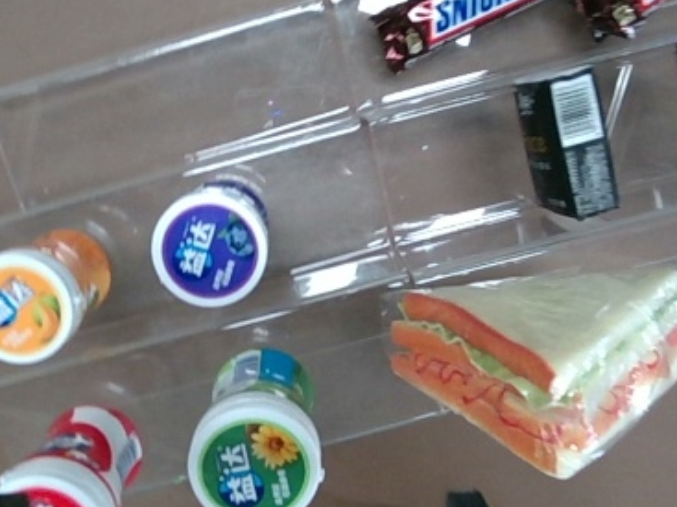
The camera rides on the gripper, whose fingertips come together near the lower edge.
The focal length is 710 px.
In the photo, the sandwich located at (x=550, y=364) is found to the right of the gripper.
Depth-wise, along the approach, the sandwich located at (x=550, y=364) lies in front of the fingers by 4.2 in.
